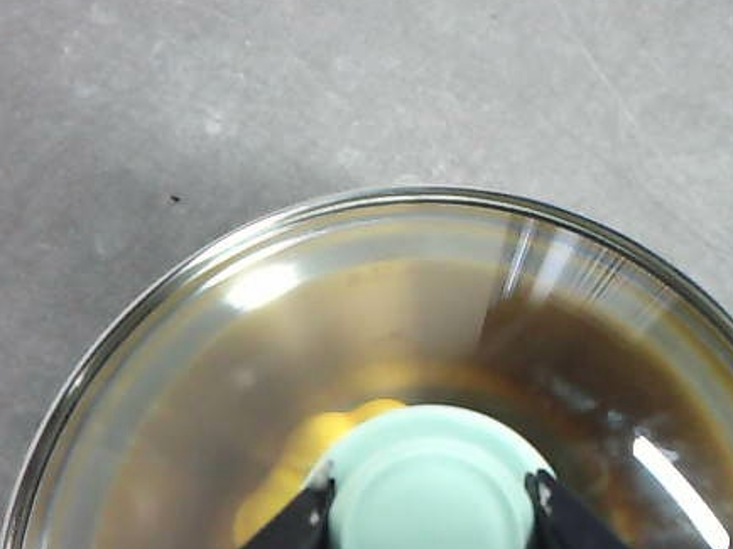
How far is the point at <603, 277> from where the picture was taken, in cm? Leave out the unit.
16.3
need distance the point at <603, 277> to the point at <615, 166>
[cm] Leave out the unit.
18.6
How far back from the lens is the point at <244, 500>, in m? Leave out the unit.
0.162
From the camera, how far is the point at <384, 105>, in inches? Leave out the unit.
13.9
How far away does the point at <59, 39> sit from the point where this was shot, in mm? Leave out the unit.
380
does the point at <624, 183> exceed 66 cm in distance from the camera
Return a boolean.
false
